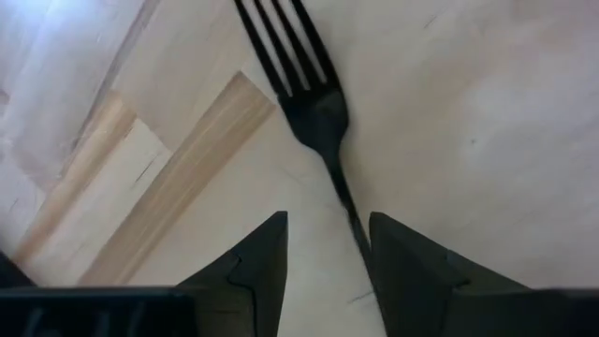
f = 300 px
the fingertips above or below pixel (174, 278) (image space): above
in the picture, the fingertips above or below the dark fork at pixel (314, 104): below
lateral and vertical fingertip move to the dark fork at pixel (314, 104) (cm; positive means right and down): -0.6, -3.9
